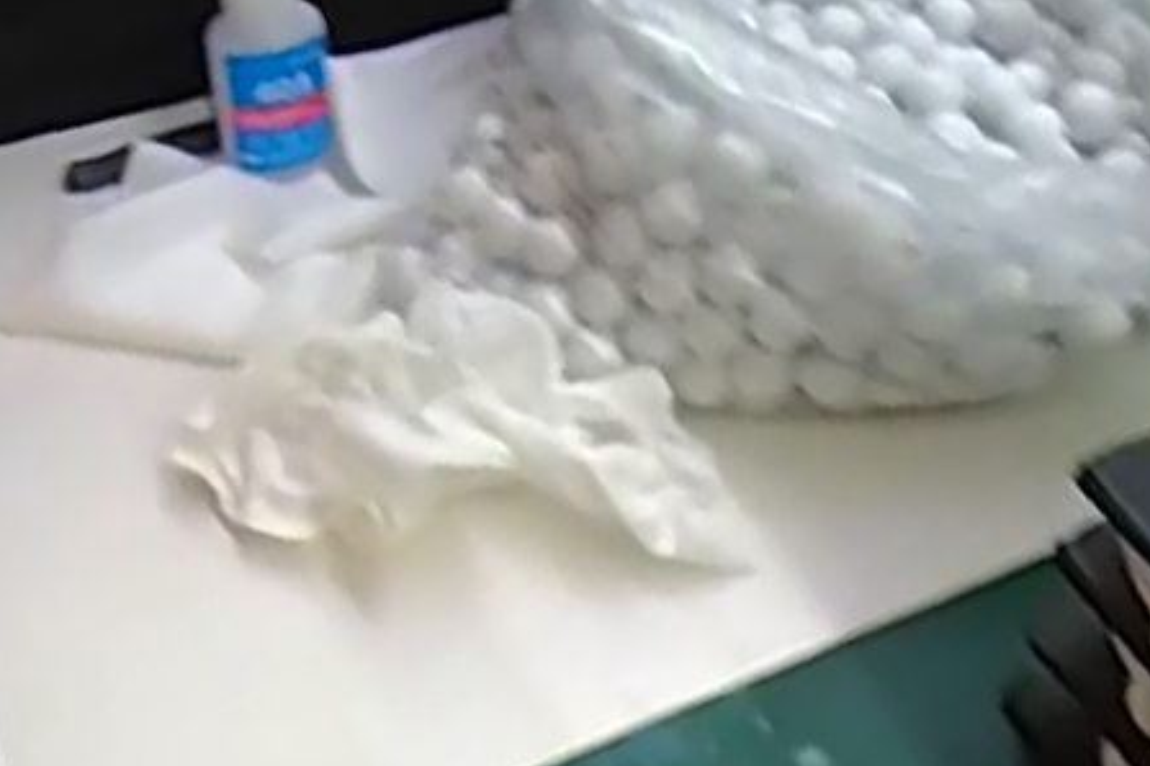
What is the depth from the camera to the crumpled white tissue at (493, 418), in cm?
42.0
